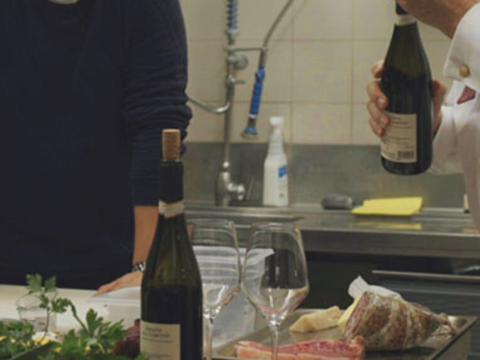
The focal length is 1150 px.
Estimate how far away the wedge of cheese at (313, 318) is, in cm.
166.2
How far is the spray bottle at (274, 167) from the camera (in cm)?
369.1
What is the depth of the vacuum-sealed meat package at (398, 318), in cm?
152.1
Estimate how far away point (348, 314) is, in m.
1.629
